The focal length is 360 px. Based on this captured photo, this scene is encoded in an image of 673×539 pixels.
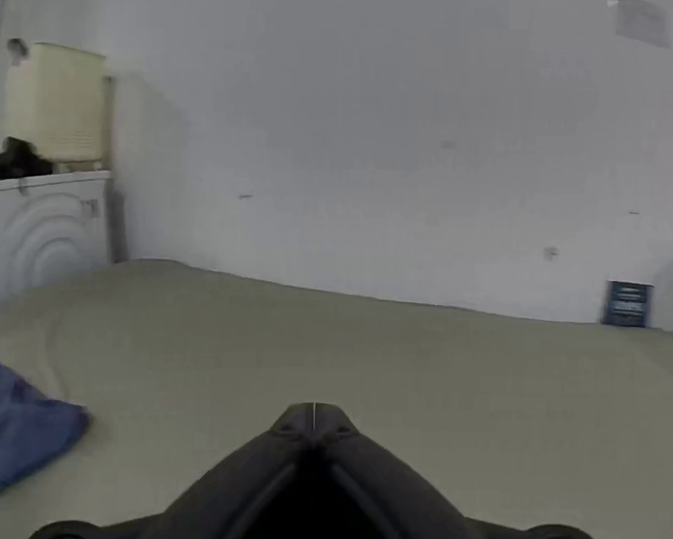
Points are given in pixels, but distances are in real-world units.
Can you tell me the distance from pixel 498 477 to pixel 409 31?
108.9 cm

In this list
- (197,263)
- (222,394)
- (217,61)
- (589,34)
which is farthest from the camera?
(197,263)

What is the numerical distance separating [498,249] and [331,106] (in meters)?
0.659

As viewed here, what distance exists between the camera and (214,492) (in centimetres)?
6.4

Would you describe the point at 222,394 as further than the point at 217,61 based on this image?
No

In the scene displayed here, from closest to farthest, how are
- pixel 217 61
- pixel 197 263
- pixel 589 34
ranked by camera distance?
pixel 589 34 → pixel 217 61 → pixel 197 263

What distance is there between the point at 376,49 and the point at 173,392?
102.5 cm

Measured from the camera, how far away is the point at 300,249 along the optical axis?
3.767 feet

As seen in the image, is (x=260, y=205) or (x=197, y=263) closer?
(x=260, y=205)

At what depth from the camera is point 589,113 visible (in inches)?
31.48

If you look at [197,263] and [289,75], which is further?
[197,263]

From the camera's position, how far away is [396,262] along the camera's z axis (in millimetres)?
1069

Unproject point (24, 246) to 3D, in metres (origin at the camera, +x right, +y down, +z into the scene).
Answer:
(-1.007, -0.061, 0.854)

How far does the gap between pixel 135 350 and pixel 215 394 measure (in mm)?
228

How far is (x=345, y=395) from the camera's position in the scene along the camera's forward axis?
56.0 centimetres

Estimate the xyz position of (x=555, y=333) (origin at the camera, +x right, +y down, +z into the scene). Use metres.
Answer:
(0.585, 0.176, 0.831)

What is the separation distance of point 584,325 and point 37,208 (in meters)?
1.749

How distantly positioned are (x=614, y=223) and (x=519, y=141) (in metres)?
0.387

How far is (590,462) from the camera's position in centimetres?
37.3

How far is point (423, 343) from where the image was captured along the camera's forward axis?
2.515ft

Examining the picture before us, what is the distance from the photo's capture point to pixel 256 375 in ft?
1.935

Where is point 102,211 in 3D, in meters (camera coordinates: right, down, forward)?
(-0.917, -0.220, 1.186)

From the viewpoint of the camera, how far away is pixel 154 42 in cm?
111.0
